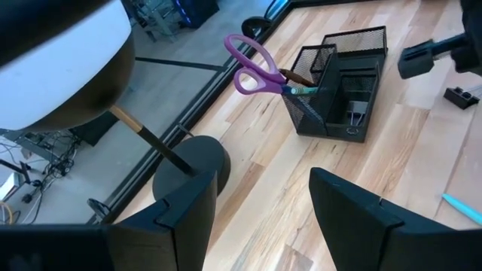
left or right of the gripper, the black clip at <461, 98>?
right
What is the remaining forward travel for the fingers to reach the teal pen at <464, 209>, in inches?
4.5 in
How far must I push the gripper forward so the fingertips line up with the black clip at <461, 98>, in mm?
218 mm
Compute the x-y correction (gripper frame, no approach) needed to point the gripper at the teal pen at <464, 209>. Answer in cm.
22.0 cm to the right / 10.0 cm down
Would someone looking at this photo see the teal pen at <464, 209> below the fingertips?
yes
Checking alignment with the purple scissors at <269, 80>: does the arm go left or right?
right
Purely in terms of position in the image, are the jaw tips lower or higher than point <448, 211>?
higher
